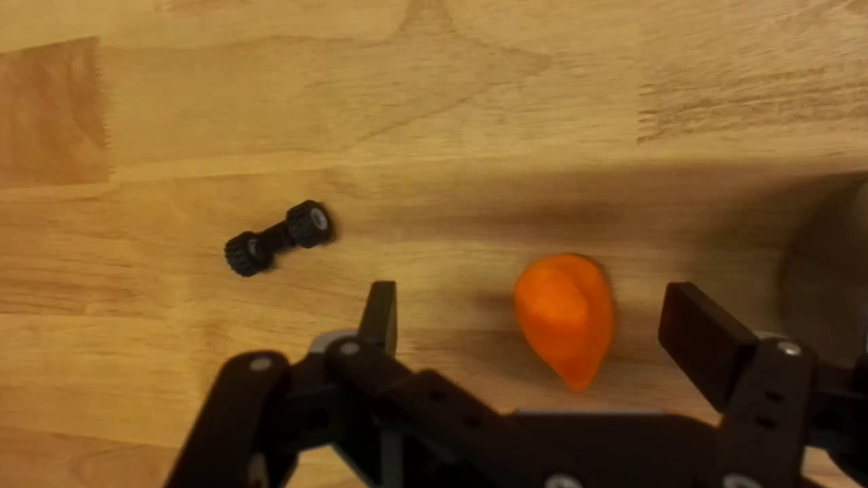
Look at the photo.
(1) How wide do my fingers need to spread to hold the orange rubber duck? [centimetres] Digits only.
Solution: 3.8
(2) depth of the orange rubber duck
[centimetres] Digits only.
Solution: 18.0
